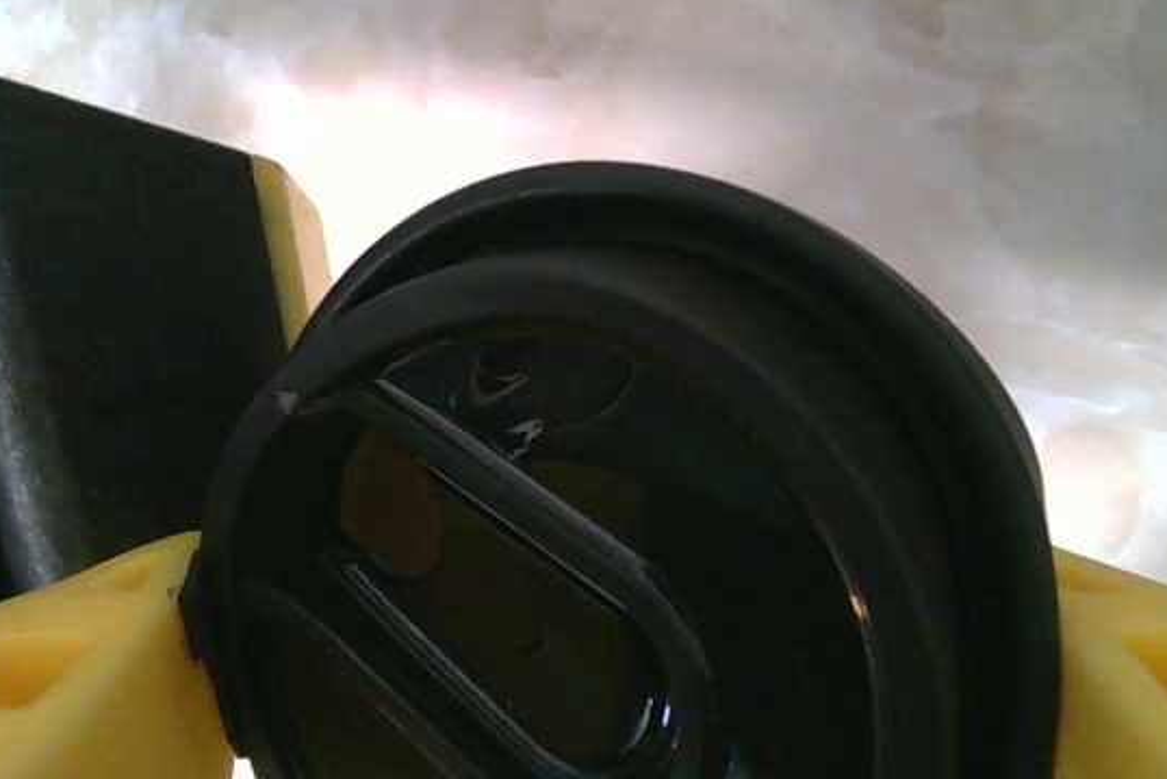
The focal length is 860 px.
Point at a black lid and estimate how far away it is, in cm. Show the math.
Position in the image: (617, 480)
Endpoints: (220, 470), (1037, 470)
Apparent size = 1037 - 220 = 817 px
Physical size: about 7.7 cm
Distance from the camera = focal length * physical size / apparent size = 860 * 7.7 / 817 = 8.1 cm
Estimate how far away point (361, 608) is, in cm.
8.7
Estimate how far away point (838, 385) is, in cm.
7.3
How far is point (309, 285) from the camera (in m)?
0.116
